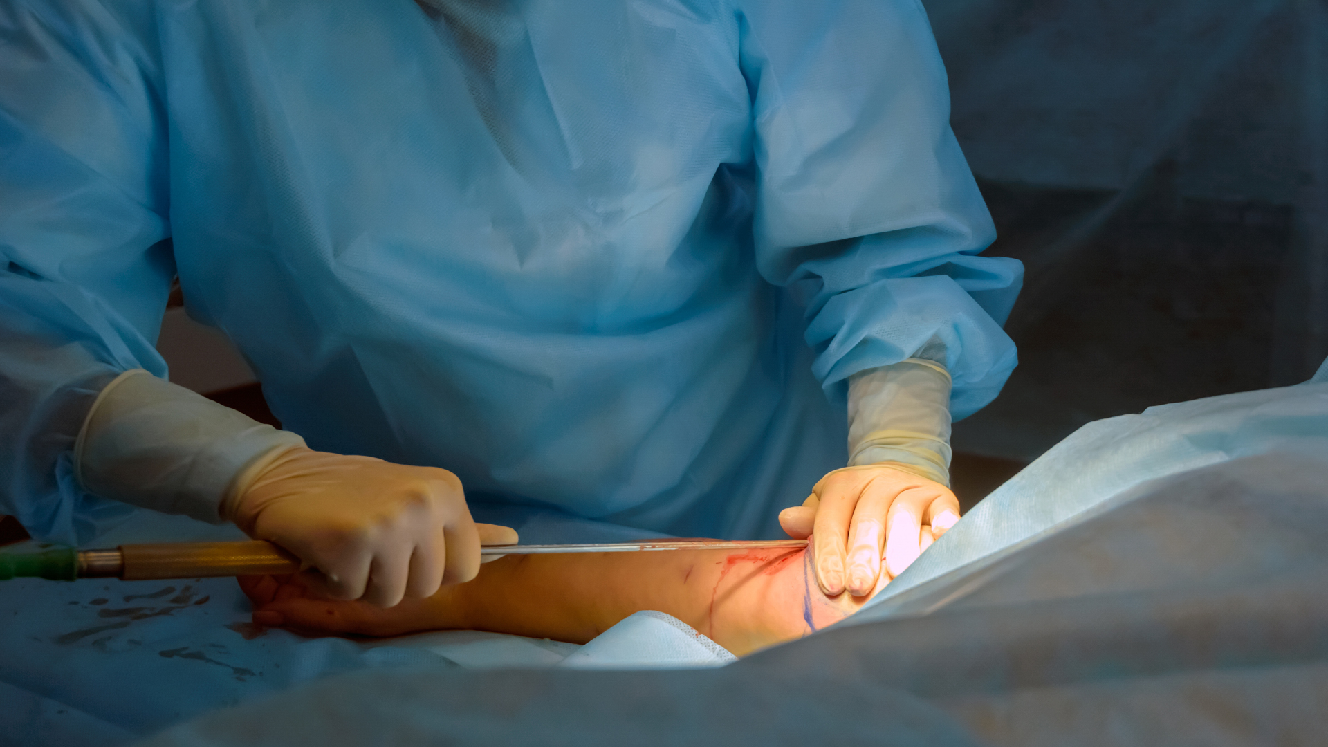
**Question:** What's the range from the camera to the gold metal handle at (205, 560) in inches?
**Answer:** The distance between the lens and the gold metal handle at (205, 560) is 21.8 inches.

**Question:** Give your best guess for how wide the gold metal handle at (205, 560) is. Give it in inches.
**Answer:** To fit around the gold metal handle at (205, 560), the fingers should spread 0.6 inches.

